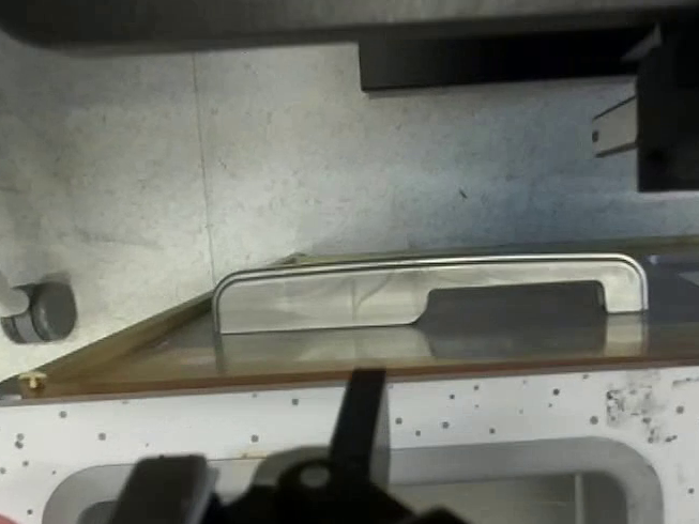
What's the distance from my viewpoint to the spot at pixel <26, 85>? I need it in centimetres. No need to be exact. From where the picture was taken, the spot at pixel <26, 85> is about 88 cm away.
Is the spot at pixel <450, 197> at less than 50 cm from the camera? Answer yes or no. No
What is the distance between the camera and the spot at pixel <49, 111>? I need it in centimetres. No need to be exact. The camera is separated from the spot at pixel <49, 111> by 88 cm.
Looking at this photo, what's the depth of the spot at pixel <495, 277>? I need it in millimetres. From the viewpoint of this photo, the spot at pixel <495, 277> is 413 mm away.
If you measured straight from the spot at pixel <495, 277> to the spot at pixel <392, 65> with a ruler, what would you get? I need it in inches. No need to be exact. Going straight from the spot at pixel <495, 277> to the spot at pixel <392, 65> covers 17 in.
